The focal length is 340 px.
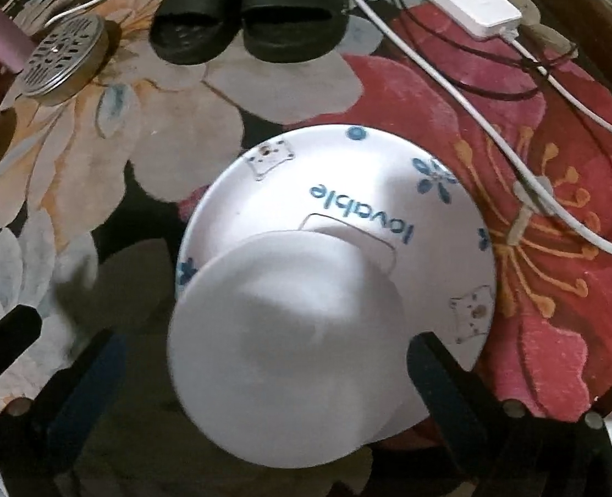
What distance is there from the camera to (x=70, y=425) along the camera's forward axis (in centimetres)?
6.1

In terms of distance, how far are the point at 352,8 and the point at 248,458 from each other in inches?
15.55

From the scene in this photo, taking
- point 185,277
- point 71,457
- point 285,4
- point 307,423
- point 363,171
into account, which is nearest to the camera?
point 71,457

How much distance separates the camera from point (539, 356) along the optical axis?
0.213 m

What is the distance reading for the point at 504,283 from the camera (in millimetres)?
228

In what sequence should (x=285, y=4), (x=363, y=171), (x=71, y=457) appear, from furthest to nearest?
(x=285, y=4), (x=363, y=171), (x=71, y=457)

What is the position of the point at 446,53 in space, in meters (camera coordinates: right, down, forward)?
(0.146, -0.191, 0.276)

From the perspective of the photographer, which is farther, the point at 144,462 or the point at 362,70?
the point at 362,70

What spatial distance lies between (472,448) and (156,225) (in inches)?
10.28

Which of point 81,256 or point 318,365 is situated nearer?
point 318,365

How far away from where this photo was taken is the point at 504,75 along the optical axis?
26.7 centimetres

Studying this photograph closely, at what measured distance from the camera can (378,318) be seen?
5.89 inches

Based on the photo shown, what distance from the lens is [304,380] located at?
0.148 m

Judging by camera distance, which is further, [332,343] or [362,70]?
[362,70]

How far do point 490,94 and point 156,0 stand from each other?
0.415 metres

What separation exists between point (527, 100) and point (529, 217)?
0.126 m

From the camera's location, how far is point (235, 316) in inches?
5.80

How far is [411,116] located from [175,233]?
0.716ft

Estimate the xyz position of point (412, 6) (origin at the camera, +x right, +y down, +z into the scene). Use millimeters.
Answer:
(129, -265, 293)

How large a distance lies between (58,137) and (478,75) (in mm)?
450

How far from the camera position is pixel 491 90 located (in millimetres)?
264

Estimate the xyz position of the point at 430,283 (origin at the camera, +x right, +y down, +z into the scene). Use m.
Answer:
(0.080, 0.022, 0.206)

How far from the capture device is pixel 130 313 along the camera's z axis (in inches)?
9.56
